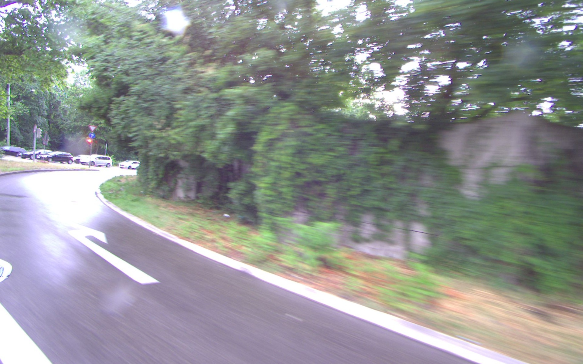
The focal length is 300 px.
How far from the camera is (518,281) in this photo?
5464 millimetres

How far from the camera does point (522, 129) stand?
5389 millimetres

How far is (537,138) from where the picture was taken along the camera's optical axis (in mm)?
5596

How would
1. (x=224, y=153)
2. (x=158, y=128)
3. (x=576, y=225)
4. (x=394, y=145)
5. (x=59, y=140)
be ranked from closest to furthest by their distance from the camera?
(x=576, y=225)
(x=394, y=145)
(x=224, y=153)
(x=158, y=128)
(x=59, y=140)

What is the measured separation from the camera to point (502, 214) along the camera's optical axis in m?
5.44

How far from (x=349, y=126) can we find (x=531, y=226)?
171 inches

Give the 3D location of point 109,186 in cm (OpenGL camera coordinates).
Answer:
(-1108, 21, -1813)

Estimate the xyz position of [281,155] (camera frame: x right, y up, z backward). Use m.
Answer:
(-0.26, 0.77, -6.92)

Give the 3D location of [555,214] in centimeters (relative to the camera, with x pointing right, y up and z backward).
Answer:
(464, -42, -528)

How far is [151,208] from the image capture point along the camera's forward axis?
10724mm

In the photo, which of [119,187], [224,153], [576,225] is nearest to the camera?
[576,225]

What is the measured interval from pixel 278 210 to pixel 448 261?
3769mm

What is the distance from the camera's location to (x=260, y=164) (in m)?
7.54

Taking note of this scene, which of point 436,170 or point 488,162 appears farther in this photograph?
point 436,170

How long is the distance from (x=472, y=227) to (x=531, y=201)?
103 centimetres

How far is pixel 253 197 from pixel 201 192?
7.44m

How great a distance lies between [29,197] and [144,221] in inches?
204

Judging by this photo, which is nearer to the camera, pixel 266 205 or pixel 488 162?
pixel 488 162

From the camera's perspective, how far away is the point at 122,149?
14173 millimetres

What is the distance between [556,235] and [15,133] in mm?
68412

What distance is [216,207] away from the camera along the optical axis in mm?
12651

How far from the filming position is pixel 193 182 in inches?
473

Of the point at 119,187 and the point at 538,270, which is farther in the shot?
the point at 119,187
